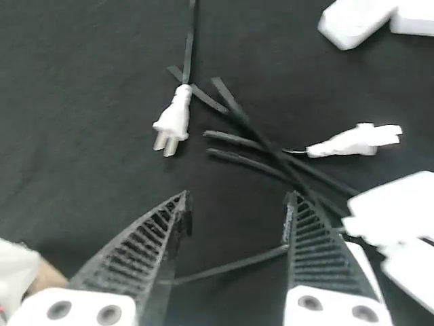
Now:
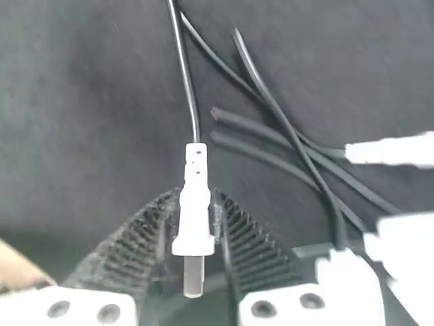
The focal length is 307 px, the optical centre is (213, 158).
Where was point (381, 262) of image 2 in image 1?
[361, 236]
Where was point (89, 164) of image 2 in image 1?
[114, 181]
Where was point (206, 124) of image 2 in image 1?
[200, 140]
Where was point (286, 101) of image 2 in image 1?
[256, 118]
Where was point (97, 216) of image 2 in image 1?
[118, 222]
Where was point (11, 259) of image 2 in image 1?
[45, 271]
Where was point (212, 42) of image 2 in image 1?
[200, 86]
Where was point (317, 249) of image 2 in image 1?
hidden
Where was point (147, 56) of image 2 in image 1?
[157, 100]
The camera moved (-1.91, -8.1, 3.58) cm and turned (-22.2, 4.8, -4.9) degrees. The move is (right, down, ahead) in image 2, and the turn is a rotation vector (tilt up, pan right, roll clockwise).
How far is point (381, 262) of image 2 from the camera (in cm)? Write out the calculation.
Match in image 1: (361, 236)
Lens distortion: small
With the camera's turn undone = (361, 236) rotated by (22.2, -4.8, 4.9) degrees = (325, 125)
Disparity in y = 125 - 262 = -137 px
Pixels from centre = 125 - 158 = -33 px
Depth = (focal length · move down - pixels from centre · move ahead) / disparity = (307 · (-8.1) - (-33) · 3.58) / (-137) = (-2486.7 - (-118.14)) / (-137) = -2368.56 / (-137) = 17.3 cm
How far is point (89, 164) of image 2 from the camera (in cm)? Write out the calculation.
Match in image 1: (114, 181)
Lens distortion: small
With the camera's turn undone = (114, 181) rotated by (22.2, -4.8, 4.9) degrees = (82, 47)
Disparity in y = 47 - 164 = -117 px
Pixels from centre = 47 - 158 = -111 px
Depth = (focal length · move down - pixels from centre · move ahead) / disparity = (307 · (-8.1) - (-111) · 3.58) / (-117) = (-2486.7 - (-397.38)) / (-117) = -2089.32 / (-117) = 17.9 cm
